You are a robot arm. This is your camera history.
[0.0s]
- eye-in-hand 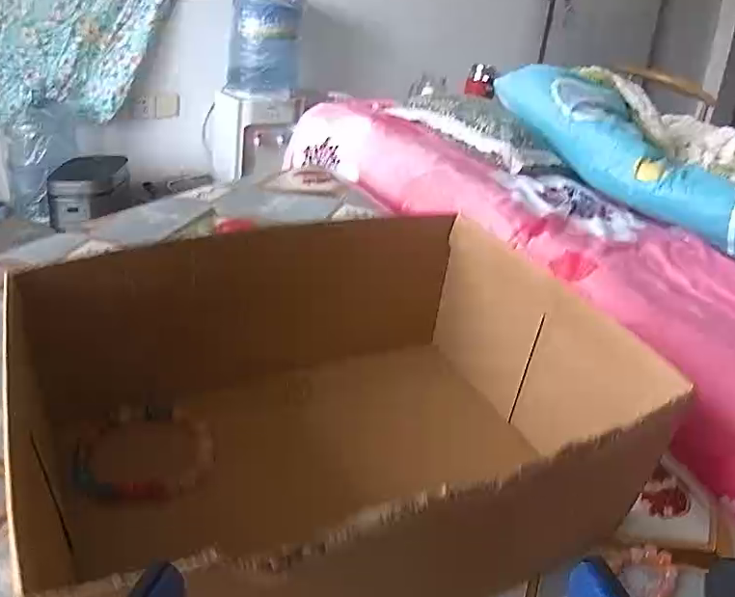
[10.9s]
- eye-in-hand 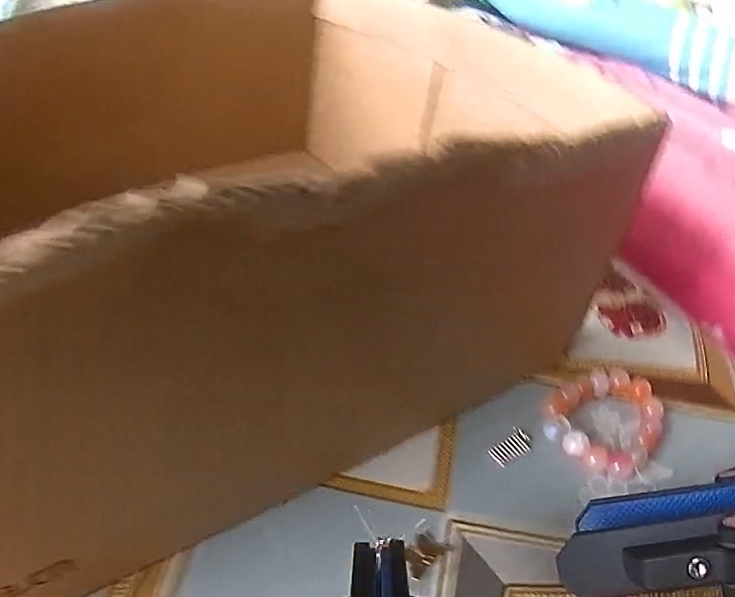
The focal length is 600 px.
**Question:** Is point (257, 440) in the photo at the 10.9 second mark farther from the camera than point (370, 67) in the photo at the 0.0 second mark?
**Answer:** Nope

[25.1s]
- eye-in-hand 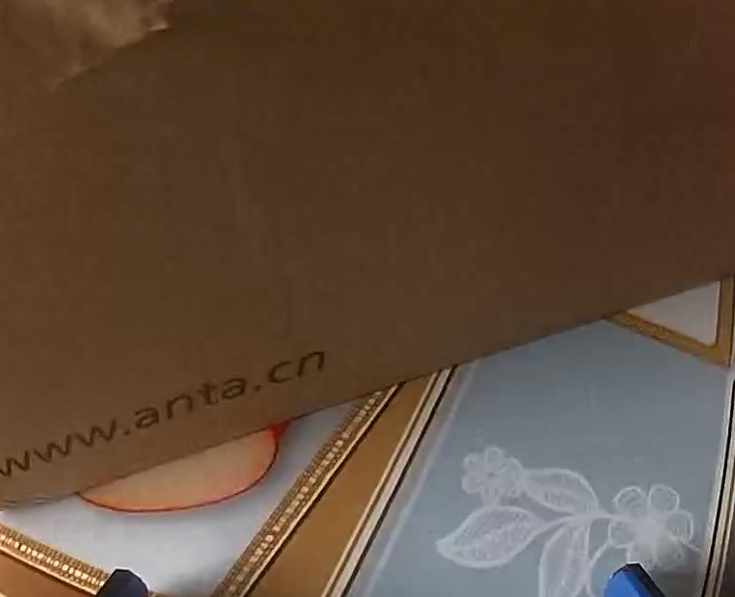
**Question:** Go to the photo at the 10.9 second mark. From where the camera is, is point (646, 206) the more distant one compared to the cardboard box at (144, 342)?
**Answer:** Yep

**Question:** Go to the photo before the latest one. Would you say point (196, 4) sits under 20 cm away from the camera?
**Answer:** Nope

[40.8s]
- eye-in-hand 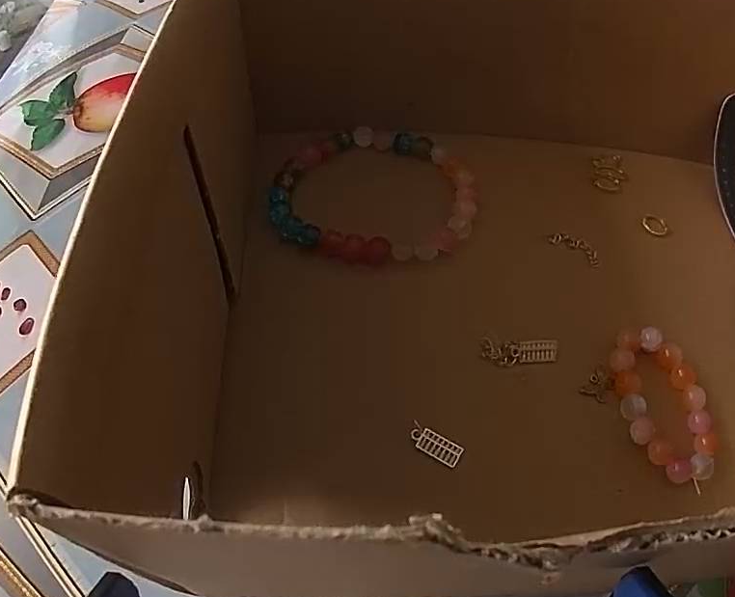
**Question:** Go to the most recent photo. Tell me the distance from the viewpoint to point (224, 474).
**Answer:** 18.4 cm

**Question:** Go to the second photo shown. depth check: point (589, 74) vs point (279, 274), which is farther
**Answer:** Point (589, 74)

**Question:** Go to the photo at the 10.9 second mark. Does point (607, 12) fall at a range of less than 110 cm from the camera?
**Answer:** Yep

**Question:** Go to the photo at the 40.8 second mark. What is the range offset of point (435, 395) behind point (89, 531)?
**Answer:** 12.8 cm

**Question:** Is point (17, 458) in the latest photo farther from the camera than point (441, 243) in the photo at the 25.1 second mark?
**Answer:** Nope

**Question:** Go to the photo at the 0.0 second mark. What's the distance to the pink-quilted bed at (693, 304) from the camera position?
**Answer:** 54.0 cm

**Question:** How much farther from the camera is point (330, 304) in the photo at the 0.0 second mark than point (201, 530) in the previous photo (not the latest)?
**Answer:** 28.8 cm

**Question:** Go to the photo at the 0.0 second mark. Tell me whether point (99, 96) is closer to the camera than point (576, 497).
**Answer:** Nope

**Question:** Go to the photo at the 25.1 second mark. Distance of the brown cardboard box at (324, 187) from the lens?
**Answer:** 8.9 cm

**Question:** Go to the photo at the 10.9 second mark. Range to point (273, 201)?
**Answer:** 10.2 cm

